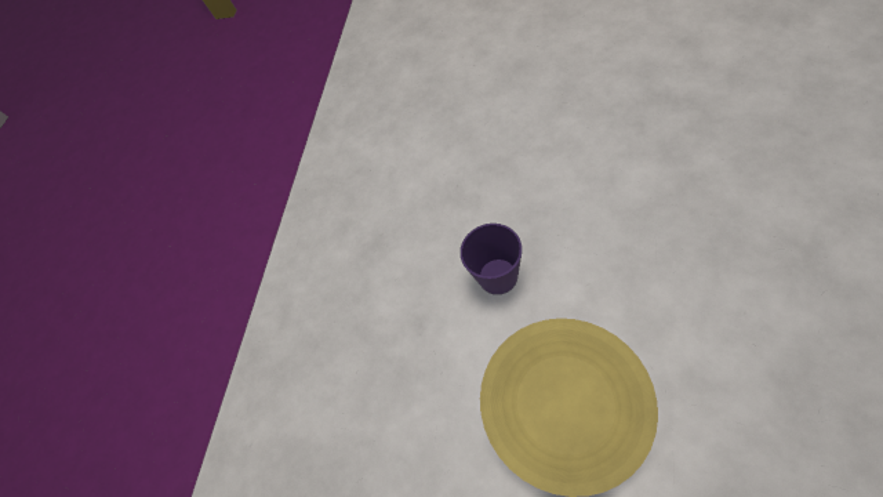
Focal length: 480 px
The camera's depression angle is 59°.
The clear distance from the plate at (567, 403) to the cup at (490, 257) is 5.9 cm.
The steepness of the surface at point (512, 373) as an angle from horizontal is 25°.
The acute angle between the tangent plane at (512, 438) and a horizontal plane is 27°.
